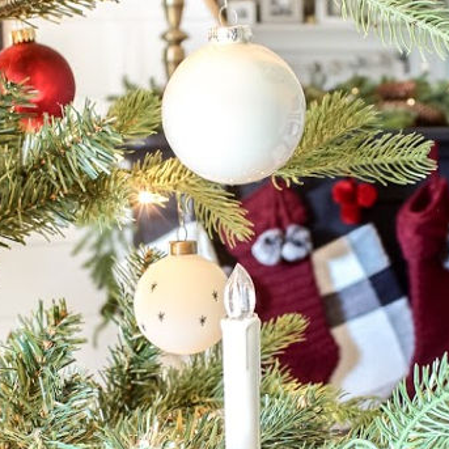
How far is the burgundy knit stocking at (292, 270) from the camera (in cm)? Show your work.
Edge pixels: (262, 184), (309, 384)
Real size ≈ 36.5 cm
Size in the image = √((309 − 262)² + (384 − 184)²) = 205 px
Focal length ≈ 1240 px
Depth = focal length × real size / size in the image = 1240 × 36.5 / 205 = 220.8 cm
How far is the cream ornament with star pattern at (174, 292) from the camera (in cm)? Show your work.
Edge pixels: (179, 241), (179, 357)
Real size ≈ 7.8 cm
Size in the image = 357 − 241 = 116 px
Depth = focal length × real size / size in the image = 1240 × 7.8 / 116 = 83.4 cm
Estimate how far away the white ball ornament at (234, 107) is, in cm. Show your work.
Edge pixels: (231, 27), (231, 187)
Real size ≈ 8.9 cm
Size in the image = 187 − 27 = 160 px
Depth = focal length × real size / size in the image = 1240 × 8.9 / 160 = 69.0 cm
